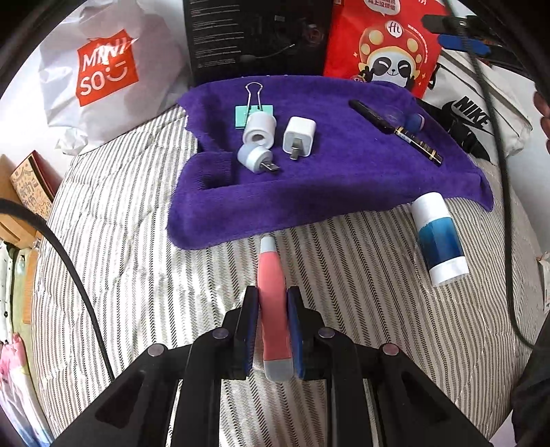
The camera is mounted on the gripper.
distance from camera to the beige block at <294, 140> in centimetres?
beige block not visible

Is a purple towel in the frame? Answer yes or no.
yes

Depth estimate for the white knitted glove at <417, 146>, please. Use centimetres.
white knitted glove not found

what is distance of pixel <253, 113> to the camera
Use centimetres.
17.9

